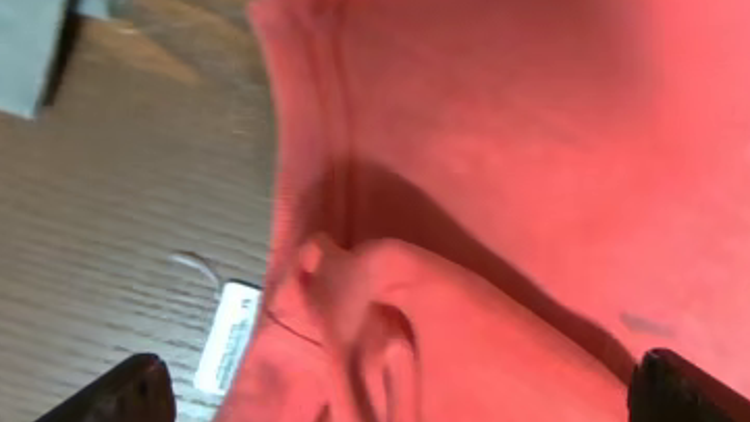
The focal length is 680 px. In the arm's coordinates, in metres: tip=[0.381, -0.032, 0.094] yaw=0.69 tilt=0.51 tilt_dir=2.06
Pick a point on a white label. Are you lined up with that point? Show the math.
White label: at (239, 300)
Going straight down, the gripper lands at: (366, 292)
Error right in the picture: about -0.035 m
Error up in the picture: about -0.006 m
Picture right, in the arm's axes = (cos(yaw), sin(yaw)) = (cos(0.69), sin(0.69)) = (0.771, 0.637)
Picture up, in the arm's axes = (-sin(yaw), cos(yaw)) = (-0.637, 0.771)
Move = error right * picture right + error up * picture up = -0.035 * (0.771, 0.637) + (-0.006) * (-0.637, 0.771) = (-0.023, -0.027) m
Goal = tip + move = (0.381, -0.032) + (-0.023, -0.027) = (0.358, -0.059) m
Length of the move = sqrt((-0.023)^2 + (-0.027)^2) = 0.035 m
Lined up (within 0.02 m)? 0.035 >= 0.02, so no
